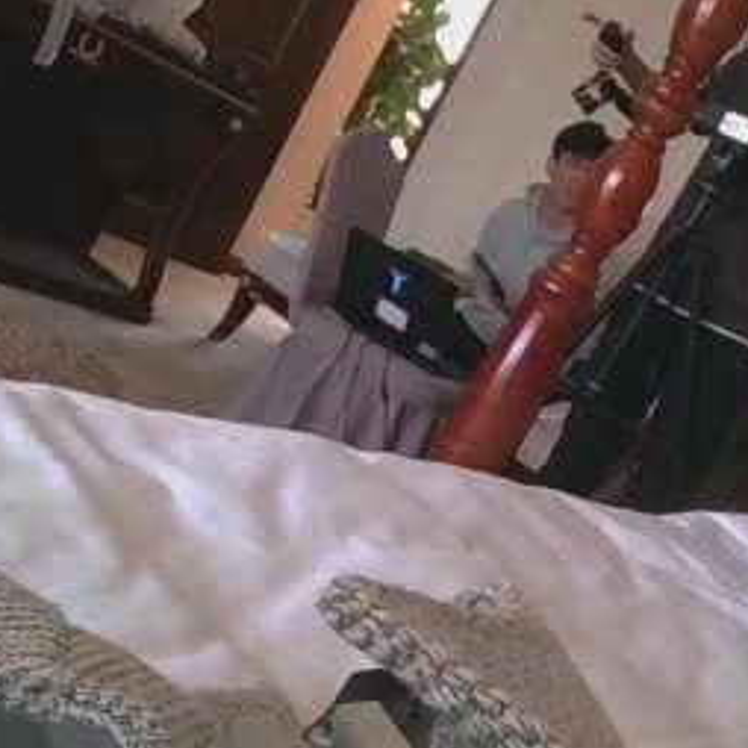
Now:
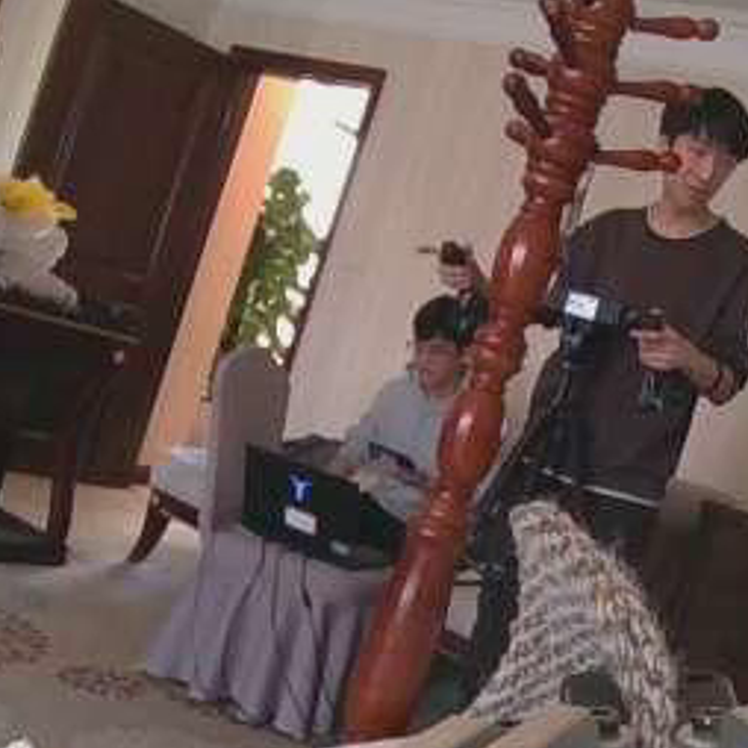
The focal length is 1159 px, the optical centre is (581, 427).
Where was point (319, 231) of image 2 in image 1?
[450, 56]
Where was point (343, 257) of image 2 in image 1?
[470, 84]
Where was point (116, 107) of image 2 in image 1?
out of view
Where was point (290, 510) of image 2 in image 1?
[383, 303]
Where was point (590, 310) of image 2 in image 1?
[746, 133]
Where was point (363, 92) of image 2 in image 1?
out of view
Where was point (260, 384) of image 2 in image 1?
[376, 168]
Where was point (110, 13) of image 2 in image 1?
out of view
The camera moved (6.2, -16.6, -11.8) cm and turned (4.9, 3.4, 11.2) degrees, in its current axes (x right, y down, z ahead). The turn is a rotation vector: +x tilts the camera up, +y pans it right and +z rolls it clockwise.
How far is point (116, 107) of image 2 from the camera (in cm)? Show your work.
In image 1: out of view, so can't triangulate
Depth ≈ 486.5 cm
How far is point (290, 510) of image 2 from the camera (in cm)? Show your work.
In image 1: (383, 303)
Lens distortion: small
Without the rotation = (383, 303) rotated by (-4.9, -3.4, -11.2) degrees = (302, 449)
Disparity in y = 449 − 510 = -61 px
Pixels from centre = 449 − 427 = 22 px
Depth = (focal length × move down − pixels from centre × move ahead) / disparity = (1159 × (-16.6) − 22 × (-11.8)) / (-61) = (-19239.4 − (-259.6)) / (-61) = -18979.8 / (-61) = 311.1 cm
